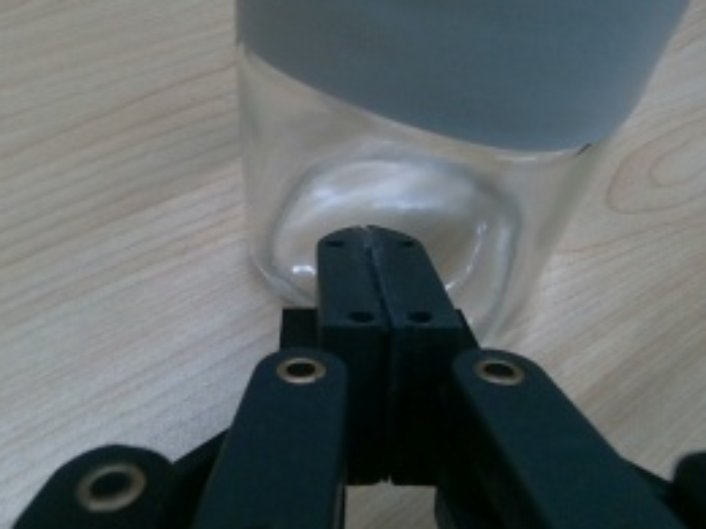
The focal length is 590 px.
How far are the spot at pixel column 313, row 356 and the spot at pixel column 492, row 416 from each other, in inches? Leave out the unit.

0.9

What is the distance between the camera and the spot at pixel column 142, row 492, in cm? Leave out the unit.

5.6

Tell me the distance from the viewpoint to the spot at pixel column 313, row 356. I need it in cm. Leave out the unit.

7.7

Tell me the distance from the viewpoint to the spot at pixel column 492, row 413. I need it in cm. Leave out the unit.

6.7

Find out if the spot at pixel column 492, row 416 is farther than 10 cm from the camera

no

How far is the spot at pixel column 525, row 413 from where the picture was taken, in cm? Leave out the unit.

6.7

